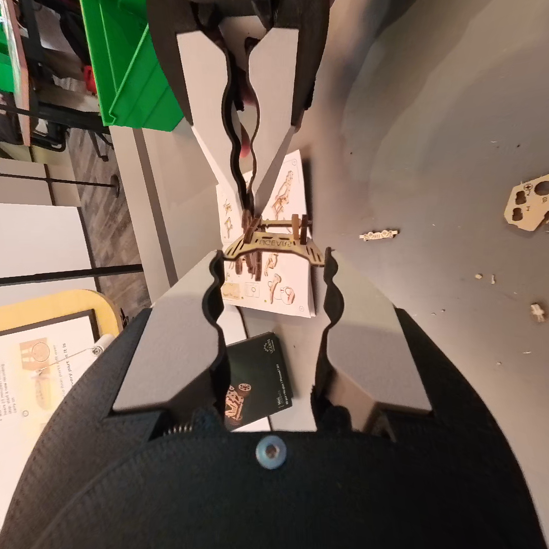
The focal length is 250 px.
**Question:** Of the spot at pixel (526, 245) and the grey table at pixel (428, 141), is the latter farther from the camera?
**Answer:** Yes.

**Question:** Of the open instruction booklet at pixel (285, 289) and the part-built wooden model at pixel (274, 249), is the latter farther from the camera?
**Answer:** No.

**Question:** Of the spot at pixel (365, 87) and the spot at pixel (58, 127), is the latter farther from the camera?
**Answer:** Yes.

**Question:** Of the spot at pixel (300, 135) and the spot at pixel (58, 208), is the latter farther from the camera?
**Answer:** Yes.

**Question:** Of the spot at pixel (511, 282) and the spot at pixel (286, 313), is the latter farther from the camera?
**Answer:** Yes.

